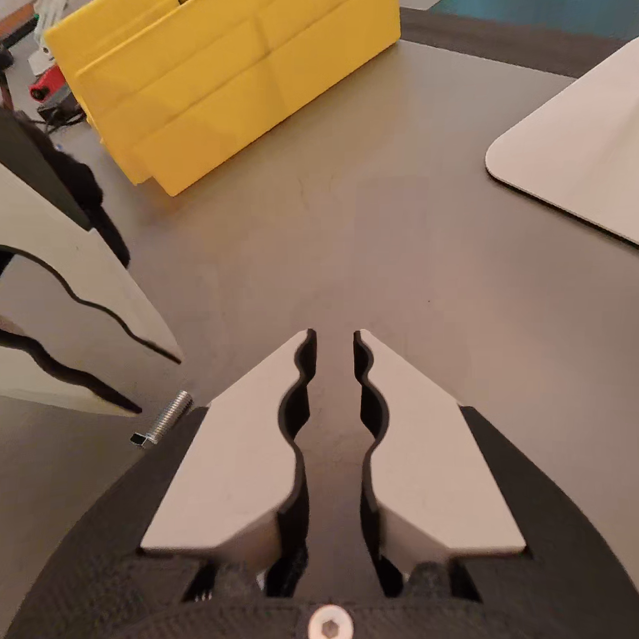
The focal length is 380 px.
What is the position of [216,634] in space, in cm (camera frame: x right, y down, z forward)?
(-1.3, 4.1, 4.4)

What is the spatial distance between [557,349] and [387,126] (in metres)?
0.232

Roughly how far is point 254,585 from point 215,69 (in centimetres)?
36.2

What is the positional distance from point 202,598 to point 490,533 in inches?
1.94

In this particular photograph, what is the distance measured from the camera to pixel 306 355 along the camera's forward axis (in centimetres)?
12.2

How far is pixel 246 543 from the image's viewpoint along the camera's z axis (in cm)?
6.1

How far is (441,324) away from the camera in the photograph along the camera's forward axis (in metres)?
0.194

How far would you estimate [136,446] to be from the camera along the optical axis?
213mm

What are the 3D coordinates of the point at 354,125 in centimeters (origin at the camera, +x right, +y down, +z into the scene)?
(3.1, -15.8, 33.9)

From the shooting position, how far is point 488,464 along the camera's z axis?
0.242 ft

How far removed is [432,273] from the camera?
0.216 metres

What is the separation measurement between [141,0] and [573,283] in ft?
1.634

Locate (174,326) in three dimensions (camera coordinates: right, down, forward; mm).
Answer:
(-98, 7, 264)

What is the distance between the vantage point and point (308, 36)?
34.8cm

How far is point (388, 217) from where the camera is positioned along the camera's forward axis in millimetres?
257

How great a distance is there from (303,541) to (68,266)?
5.61 inches

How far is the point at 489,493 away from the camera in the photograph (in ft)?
0.220
